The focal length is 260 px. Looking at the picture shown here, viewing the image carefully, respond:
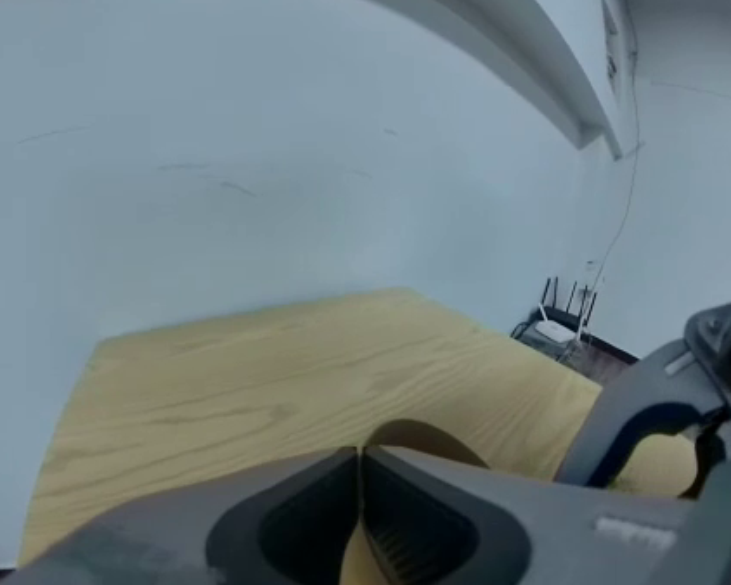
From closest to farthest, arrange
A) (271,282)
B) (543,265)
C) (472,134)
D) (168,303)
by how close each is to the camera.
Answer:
(168,303) → (271,282) → (472,134) → (543,265)

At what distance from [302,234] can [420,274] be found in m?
0.30

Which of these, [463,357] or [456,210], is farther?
[456,210]

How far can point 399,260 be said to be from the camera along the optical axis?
55.9cm

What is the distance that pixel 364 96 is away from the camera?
15.94 inches

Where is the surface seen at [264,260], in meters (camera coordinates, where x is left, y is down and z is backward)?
(0.162, -0.053, -0.403)

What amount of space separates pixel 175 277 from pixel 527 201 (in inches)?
38.85

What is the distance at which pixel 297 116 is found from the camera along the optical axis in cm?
36.0

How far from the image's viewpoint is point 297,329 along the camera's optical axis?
1.182 ft

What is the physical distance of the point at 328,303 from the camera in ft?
1.49

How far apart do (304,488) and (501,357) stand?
33.2 centimetres

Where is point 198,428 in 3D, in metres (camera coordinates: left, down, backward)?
(0.149, 0.120, -0.190)

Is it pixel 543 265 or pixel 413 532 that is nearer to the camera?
pixel 413 532

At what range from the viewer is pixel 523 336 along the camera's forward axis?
41.25 inches

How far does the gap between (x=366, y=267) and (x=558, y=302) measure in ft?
4.32

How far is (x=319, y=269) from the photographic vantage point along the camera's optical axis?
46.2cm

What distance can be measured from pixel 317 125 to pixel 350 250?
0.22 meters

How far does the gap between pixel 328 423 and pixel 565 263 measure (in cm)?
147.0

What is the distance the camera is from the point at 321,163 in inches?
16.00

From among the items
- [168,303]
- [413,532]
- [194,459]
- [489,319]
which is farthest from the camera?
[489,319]

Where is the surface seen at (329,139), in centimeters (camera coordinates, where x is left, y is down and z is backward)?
(5.6, -25.4, -40.0)

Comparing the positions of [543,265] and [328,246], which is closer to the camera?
[328,246]

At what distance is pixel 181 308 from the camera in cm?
34.6
